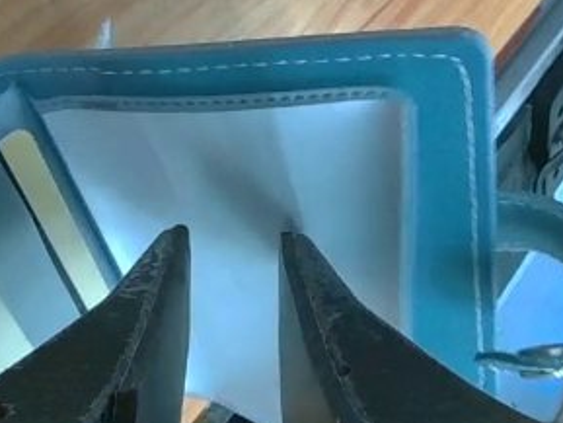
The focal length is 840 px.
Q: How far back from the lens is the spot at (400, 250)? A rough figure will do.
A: In this image, the depth of the spot at (400, 250) is roughly 138 millimeters.
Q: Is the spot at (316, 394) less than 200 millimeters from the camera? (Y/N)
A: Y
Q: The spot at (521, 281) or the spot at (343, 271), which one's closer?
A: For the spot at (343, 271) versus the spot at (521, 281), closer to the camera is the spot at (343, 271).
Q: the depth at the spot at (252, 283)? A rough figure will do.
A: By my estimate, the spot at (252, 283) is 156 millimeters from the camera.
